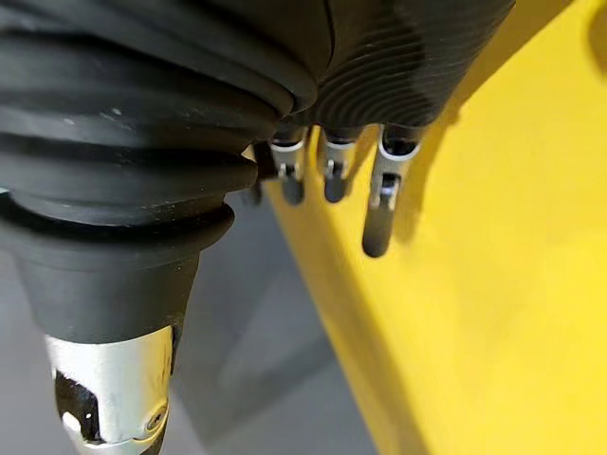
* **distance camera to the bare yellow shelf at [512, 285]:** 12.7 cm
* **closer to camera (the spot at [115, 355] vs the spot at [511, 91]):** the spot at [115, 355]
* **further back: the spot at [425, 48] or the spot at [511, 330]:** the spot at [511, 330]
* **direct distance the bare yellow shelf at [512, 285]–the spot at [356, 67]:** 11.5 cm
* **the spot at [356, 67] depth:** 7.6 cm
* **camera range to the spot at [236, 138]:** 6.0 cm
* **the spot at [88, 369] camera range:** 6.3 cm
